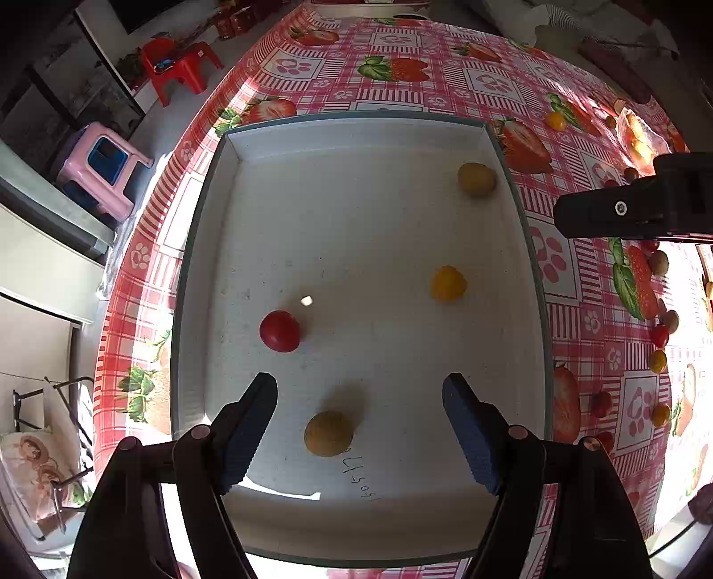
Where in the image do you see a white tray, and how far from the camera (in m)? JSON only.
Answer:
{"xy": [357, 223], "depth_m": 0.178}

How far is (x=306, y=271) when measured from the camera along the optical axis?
171 millimetres

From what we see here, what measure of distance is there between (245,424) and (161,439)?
0.137 meters

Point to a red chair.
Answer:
(178,67)

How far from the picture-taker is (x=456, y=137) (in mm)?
180

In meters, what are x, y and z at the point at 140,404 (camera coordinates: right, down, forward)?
(-0.155, 0.071, 0.139)

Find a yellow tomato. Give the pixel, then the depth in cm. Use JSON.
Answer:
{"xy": [448, 284], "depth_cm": 14.9}

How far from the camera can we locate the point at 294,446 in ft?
0.475

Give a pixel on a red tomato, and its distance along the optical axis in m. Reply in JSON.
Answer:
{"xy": [280, 331], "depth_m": 0.144}

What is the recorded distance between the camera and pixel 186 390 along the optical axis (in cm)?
13.4

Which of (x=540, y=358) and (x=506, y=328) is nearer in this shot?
(x=540, y=358)

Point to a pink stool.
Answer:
(107,165)

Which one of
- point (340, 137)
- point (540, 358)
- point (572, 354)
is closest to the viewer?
point (540, 358)

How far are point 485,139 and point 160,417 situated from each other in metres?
0.319

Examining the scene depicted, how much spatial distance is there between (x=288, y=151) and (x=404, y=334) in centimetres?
17.3

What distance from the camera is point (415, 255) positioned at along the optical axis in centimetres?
17.1

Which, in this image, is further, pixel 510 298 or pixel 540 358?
pixel 510 298

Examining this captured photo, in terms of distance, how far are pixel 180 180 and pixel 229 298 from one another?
4.21 inches

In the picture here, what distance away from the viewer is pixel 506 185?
0.508 feet

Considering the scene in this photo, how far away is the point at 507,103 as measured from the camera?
0.215 m

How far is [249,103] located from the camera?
0.212m

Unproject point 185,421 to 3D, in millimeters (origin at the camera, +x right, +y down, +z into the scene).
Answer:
(-102, 68, 127)
